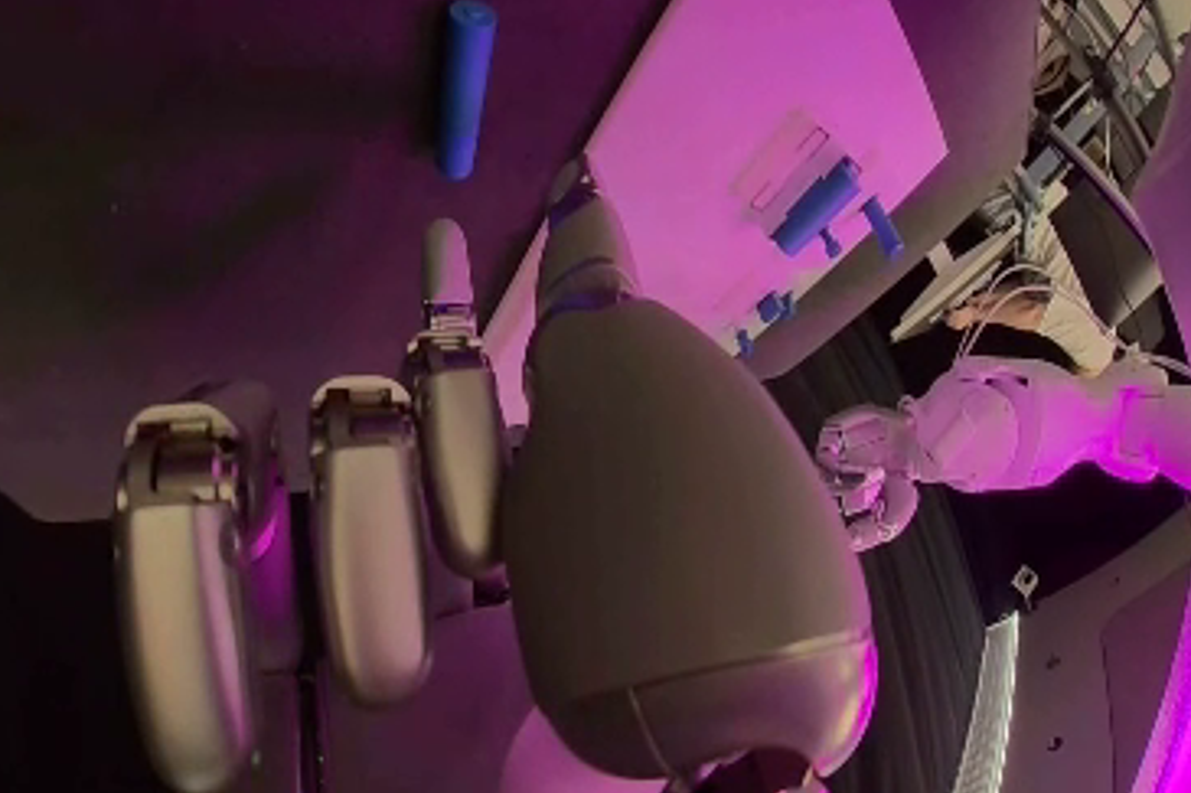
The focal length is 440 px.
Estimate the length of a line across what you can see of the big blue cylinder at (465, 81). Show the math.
True span ≈ 5.1 cm
Endpoints: (454, 178), (474, 3)
Span in the image = sqrt((474 - 454)^2 + (178 - 3)^2) = 176 px
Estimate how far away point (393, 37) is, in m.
0.12
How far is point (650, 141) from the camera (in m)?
0.18
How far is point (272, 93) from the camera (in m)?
0.11
